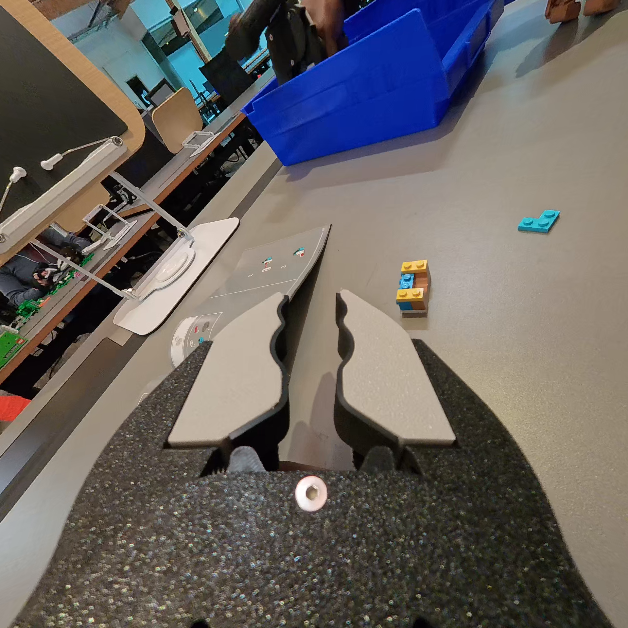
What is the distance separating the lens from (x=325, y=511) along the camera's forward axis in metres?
0.05

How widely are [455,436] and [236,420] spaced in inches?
2.13

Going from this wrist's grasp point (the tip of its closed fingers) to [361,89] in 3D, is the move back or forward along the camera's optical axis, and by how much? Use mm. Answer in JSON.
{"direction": "forward", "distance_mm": 155}

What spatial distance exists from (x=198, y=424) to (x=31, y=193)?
17.61 inches

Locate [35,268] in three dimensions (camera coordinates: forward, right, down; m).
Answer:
(1.648, -1.742, -0.288)

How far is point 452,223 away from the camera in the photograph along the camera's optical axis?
0.21 meters

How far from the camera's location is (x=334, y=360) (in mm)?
184

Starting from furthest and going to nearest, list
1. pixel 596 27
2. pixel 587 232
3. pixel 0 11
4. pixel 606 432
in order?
pixel 0 11 → pixel 596 27 → pixel 587 232 → pixel 606 432

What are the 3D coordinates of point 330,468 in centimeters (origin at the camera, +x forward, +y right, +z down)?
(14.4, 0.9, 8.5)

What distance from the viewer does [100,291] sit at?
1.45 metres

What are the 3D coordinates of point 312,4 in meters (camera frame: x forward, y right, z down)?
(0.342, -0.002, -0.402)

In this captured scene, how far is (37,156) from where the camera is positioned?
32.9 centimetres

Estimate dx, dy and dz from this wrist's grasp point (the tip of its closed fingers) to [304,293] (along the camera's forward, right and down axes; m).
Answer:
(0.099, -0.008, -0.010)

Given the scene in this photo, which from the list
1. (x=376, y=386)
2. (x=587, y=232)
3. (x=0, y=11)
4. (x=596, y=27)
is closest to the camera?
(x=376, y=386)

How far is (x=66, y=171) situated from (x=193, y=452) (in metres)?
0.47

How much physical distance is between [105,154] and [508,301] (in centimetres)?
49.5

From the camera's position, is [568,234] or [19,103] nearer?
[568,234]

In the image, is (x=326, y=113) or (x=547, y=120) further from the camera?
(x=326, y=113)

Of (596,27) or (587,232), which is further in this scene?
(596,27)

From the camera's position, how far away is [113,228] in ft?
5.78

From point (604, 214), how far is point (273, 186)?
1.333ft

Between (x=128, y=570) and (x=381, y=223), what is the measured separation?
25.9 centimetres

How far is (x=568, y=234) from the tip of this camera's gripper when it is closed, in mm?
158

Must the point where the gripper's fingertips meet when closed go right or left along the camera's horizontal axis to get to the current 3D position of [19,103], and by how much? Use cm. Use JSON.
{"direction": "left", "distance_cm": 35.7}

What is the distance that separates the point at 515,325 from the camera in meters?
0.14

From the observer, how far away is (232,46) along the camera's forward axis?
1.033ft

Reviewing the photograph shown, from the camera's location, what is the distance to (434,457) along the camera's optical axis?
0.195ft
